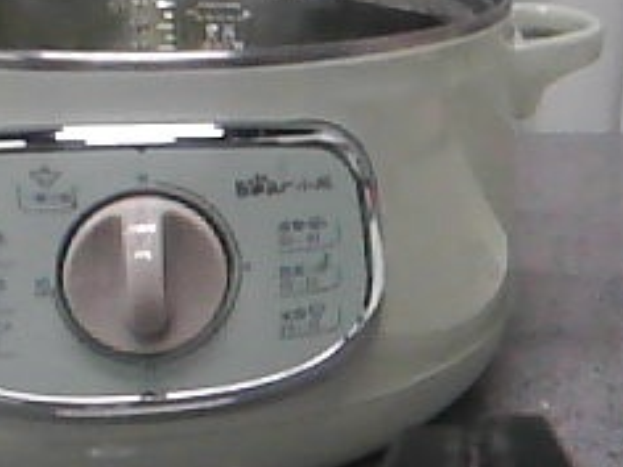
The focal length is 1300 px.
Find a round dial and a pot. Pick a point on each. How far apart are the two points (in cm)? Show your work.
Round dial: at (143, 267), depth ≈ 31.0 cm
Pot: at (114, 220), depth ≈ 31.2 cm
Offset in the image plane ≈ 1.3 cm
Depth offset = 31.2 − 31.0 = 0.2 cm
Distance = √(offset in the image plane² + depth offset²) = √(1.3² + 0.2²) = 1.3 cm
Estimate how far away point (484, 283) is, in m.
0.398
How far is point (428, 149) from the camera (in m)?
0.363
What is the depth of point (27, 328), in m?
0.319
